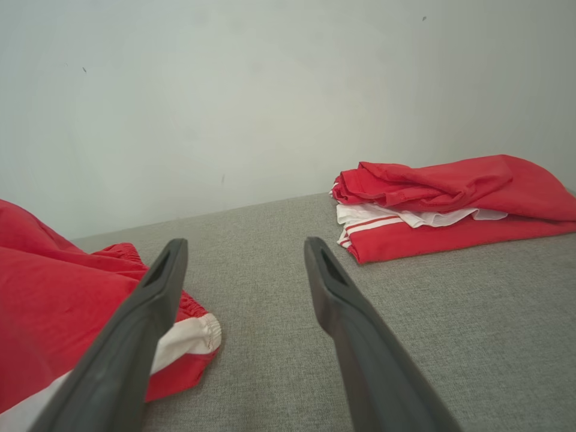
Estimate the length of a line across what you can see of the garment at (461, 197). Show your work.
Actual size ~ 21.6 cm
Edges: (337, 216), (560, 183)
Size in the image = sqrt((560 - 337)**2 + (216 - 183)**2) = 225 px
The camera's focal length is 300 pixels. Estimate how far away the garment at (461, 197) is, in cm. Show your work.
Distance = focal length * actual size / size in the image = 300 * 21.6 / 225 = 28.8 cm
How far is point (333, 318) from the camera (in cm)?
8.3
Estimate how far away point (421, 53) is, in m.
0.463
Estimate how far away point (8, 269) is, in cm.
16.5
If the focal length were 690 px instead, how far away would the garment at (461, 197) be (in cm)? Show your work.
Distance = focal length * actual size / size in the image = 690 * 21.6 / 225 = 66.2 cm
